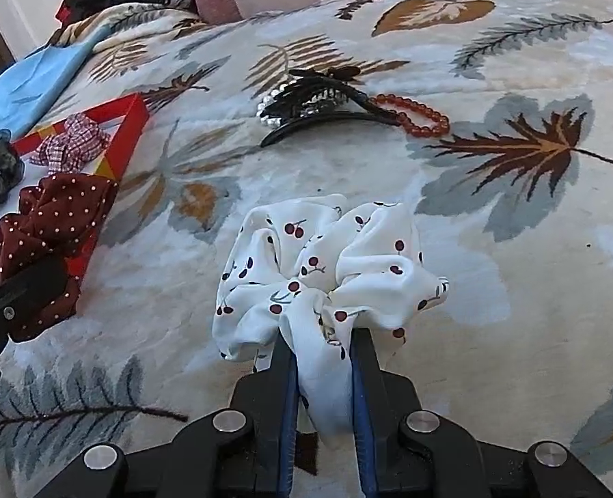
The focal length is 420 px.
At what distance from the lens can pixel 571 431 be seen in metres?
0.128

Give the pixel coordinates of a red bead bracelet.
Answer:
(412, 113)

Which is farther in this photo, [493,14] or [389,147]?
[493,14]

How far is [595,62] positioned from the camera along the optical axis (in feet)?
0.899

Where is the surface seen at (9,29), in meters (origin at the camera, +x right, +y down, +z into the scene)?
(-0.987, -0.705, 0.983)

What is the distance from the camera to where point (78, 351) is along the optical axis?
0.216 m

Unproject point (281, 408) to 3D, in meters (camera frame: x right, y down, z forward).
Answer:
(-0.005, 0.033, 0.083)

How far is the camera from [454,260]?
19.9cm

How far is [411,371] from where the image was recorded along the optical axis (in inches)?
6.56

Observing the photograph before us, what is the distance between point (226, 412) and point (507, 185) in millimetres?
209

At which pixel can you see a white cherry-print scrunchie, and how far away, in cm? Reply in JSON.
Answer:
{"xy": [327, 268], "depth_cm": 12.7}

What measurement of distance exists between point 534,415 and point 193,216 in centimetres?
23.4

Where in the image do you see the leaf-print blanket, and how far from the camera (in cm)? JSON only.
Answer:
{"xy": [564, 237], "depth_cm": 18.7}

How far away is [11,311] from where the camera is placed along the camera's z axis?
0.447 ft

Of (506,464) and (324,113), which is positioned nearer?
(506,464)

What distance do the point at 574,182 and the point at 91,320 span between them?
30.2 centimetres

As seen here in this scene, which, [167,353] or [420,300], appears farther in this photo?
[167,353]

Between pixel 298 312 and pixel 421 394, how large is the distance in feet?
0.258

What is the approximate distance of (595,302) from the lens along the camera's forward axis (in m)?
0.157

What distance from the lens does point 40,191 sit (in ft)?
0.544
